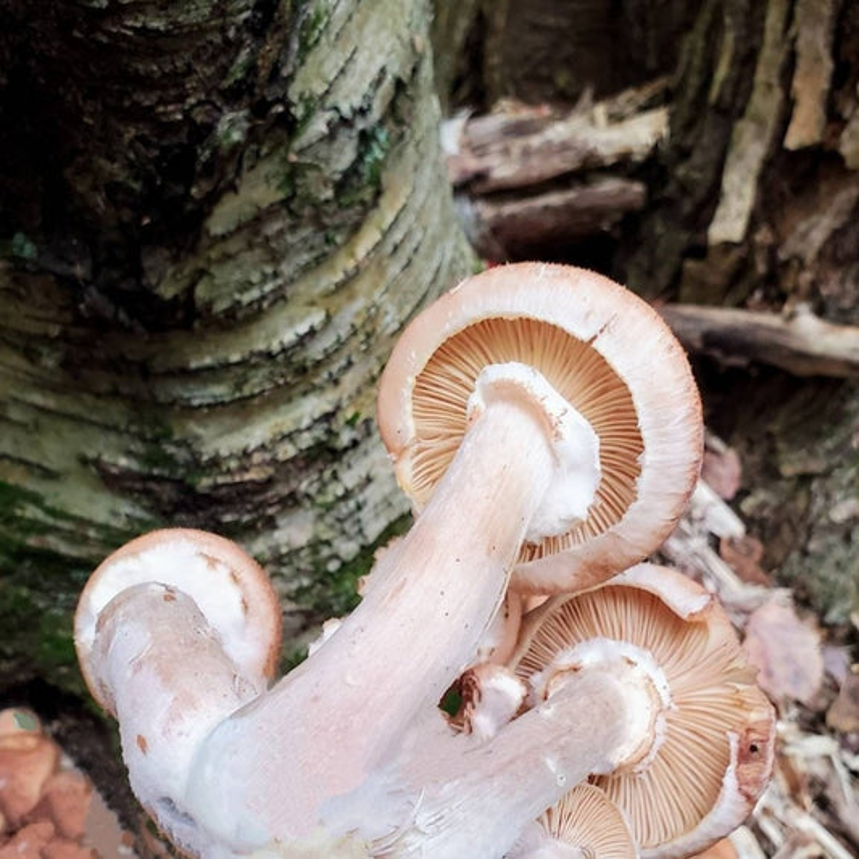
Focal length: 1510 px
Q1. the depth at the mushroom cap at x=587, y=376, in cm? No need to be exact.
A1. 29 centimeters

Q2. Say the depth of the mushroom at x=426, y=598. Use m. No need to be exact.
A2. 0.27 meters

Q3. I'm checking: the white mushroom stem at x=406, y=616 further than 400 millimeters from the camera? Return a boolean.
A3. False

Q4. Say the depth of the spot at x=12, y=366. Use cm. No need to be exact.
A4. 33 centimeters

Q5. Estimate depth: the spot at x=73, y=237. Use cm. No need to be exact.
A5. 30 centimeters

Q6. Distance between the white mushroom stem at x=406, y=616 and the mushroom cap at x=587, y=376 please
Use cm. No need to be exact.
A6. 6 centimeters

